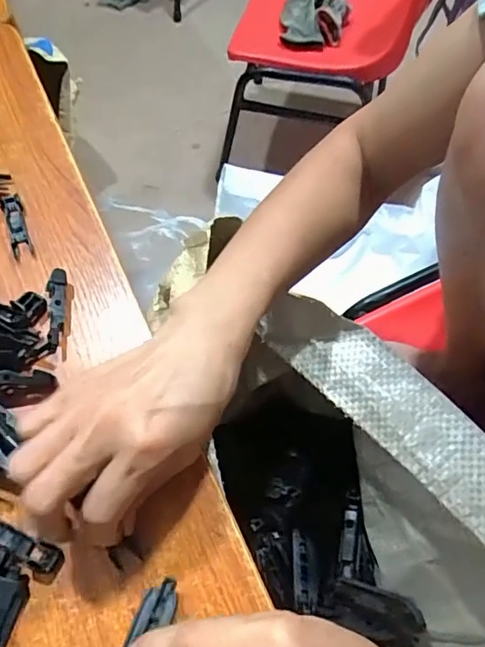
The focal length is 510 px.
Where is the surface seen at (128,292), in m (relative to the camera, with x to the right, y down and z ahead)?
(-0.076, -0.021, 0.344)

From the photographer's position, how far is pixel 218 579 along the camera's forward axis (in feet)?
0.860

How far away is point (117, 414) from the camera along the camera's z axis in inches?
8.95

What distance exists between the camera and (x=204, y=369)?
0.257m

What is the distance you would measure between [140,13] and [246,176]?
0.976 m

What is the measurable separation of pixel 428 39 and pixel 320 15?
0.211 metres

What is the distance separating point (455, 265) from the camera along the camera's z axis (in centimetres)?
31.4

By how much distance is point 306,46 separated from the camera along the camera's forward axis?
3.266 feet

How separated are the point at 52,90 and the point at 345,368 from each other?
931 millimetres

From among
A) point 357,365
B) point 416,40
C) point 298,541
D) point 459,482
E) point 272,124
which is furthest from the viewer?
point 272,124

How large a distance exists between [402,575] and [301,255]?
0.847 feet

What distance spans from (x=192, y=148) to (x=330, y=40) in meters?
0.459

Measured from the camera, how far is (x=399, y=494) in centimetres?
38.6

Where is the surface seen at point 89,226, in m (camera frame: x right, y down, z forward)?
(-0.112, -0.071, 0.373)

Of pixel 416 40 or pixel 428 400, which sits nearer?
pixel 428 400

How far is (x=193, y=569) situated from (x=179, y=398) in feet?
0.310

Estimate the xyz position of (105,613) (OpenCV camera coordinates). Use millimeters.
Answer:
(-68, 144, 257)

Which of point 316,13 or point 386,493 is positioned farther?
point 316,13

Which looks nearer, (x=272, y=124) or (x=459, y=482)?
(x=459, y=482)

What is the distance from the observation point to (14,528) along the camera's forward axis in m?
0.275

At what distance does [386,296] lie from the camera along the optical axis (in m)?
0.572

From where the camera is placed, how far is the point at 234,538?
0.889 feet

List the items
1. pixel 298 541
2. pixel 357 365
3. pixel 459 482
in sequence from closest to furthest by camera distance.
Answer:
pixel 459 482 < pixel 357 365 < pixel 298 541
